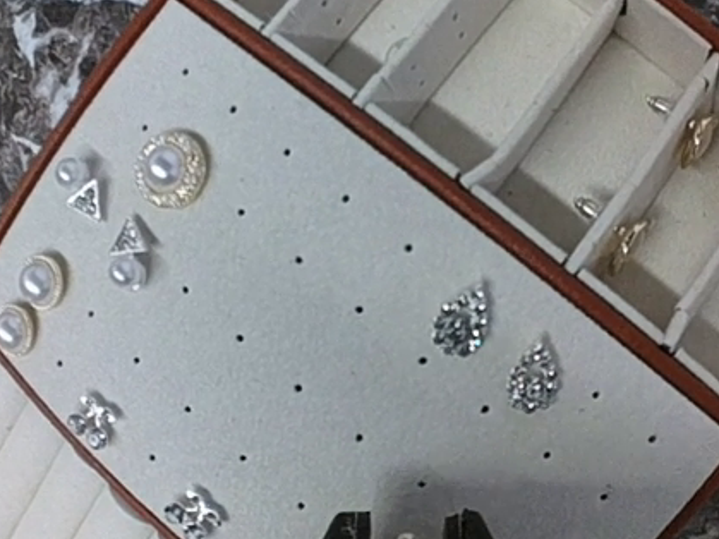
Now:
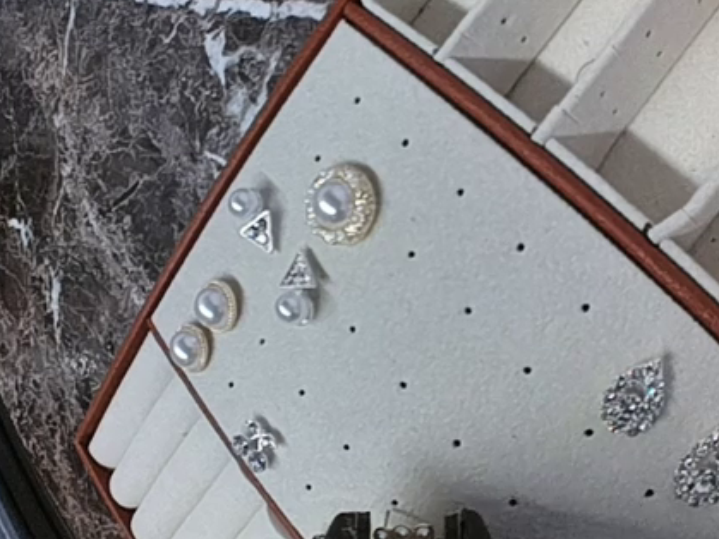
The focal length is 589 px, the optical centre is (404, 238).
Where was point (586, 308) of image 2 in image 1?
[409, 248]
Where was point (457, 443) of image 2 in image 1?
[298, 388]
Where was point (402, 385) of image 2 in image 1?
[239, 338]
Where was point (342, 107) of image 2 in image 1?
[170, 78]
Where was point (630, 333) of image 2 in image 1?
[451, 267]
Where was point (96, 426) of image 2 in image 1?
out of view
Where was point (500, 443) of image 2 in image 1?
[340, 381]
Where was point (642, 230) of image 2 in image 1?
[454, 178]
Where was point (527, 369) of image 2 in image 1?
[359, 309]
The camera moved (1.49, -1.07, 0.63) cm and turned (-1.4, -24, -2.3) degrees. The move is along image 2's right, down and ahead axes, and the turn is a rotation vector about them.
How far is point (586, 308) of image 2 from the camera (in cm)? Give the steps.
In image 1: (409, 248)
Lens distortion: small
Without the rotation = (409, 248) rotated by (1.4, 24, 2.3) degrees = (672, 239)
Shift in x = 672 − 586 = 86 px
Pixels from centre = 672 − 404 = 268 px
Depth = (focal length × move right − pixels from centre × move ahead) / shift = (589 × 1.49 − 268 × 0.63) / 86 = (877.61 − 168.84) / 86 = 708.77 / 86 = 8.2 cm
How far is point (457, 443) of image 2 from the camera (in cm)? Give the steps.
In image 1: (298, 388)
Lens distortion: too large to triangulate
Depth by eye ≈ 9.9 cm
